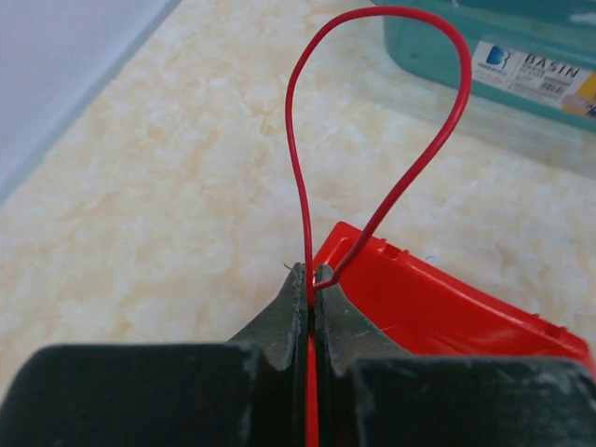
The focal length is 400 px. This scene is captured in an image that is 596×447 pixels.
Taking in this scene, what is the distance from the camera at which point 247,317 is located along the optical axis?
28.8 cm

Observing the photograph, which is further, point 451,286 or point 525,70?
point 525,70

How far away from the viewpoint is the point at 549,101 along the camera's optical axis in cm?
32.4

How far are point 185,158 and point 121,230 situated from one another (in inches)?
3.22

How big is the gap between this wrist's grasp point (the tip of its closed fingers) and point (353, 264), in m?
0.084

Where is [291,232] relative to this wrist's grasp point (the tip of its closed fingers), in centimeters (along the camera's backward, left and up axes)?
(-16.8, 1.1, 1.2)

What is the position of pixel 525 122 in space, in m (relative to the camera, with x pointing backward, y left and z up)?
(-0.354, -0.206, 0.091)

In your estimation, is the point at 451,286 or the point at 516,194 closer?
the point at 451,286

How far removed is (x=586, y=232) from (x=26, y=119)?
1.613ft

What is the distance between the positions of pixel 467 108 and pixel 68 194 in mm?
363

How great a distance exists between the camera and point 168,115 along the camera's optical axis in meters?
0.385

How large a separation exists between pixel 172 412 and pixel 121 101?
16.67 inches

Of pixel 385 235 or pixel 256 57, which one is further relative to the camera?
pixel 256 57

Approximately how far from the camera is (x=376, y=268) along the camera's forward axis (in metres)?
0.226

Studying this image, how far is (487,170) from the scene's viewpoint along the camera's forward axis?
332 mm

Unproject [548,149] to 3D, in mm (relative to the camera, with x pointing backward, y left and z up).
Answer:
(-338, -217, 64)

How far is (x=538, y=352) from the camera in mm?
199

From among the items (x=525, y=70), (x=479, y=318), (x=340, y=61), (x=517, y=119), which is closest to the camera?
(x=479, y=318)

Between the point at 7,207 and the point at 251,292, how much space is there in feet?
0.746

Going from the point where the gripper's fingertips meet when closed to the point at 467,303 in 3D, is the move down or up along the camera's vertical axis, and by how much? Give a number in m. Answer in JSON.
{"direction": "down", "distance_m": 0.022}

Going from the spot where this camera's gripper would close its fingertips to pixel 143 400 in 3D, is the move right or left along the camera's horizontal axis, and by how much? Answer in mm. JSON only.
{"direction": "left", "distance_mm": 18}

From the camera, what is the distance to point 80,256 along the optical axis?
0.320m

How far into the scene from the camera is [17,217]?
13.43 inches

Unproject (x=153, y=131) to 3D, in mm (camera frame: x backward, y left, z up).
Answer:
(-376, 134, 85)

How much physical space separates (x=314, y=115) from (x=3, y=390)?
0.317 metres

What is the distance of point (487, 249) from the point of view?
30.0 cm

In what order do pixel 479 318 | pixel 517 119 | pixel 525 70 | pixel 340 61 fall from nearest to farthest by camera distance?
pixel 479 318 < pixel 525 70 < pixel 517 119 < pixel 340 61
